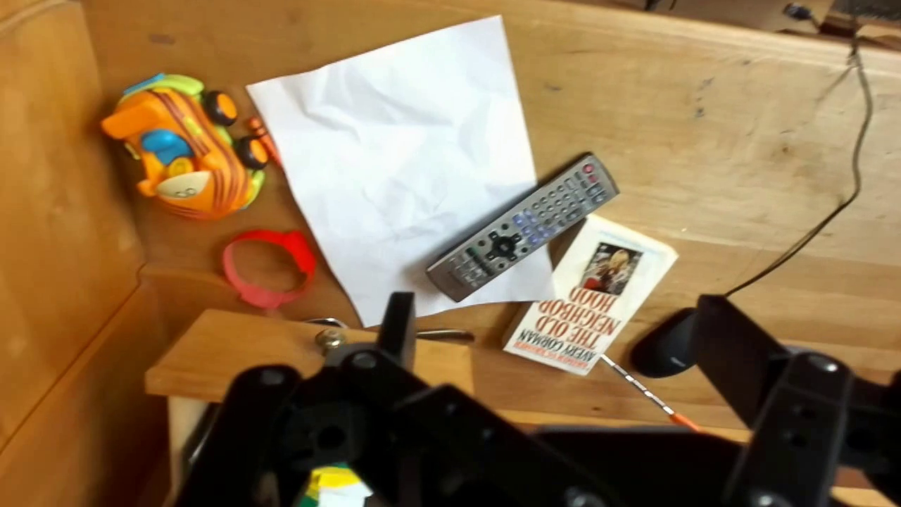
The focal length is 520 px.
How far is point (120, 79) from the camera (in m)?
0.417
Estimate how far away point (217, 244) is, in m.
0.511
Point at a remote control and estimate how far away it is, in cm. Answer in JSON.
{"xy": [558, 205], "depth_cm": 47.0}
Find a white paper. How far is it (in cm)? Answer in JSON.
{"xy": [395, 124], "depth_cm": 43.6}
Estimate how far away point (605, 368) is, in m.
0.608
